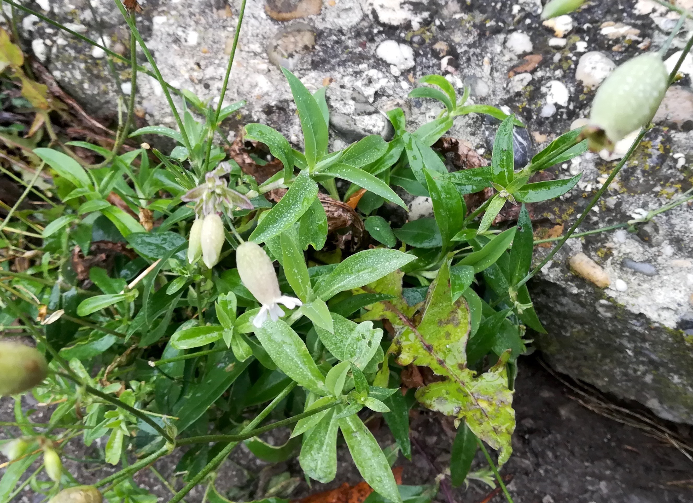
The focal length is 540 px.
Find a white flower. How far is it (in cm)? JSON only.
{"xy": [262, 282], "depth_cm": 10.4}
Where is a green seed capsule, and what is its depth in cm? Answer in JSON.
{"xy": [626, 100], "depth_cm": 8.7}
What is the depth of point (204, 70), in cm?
17.0
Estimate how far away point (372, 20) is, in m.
0.167
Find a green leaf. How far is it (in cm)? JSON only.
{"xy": [309, 119], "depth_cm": 12.8}
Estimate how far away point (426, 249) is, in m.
0.155
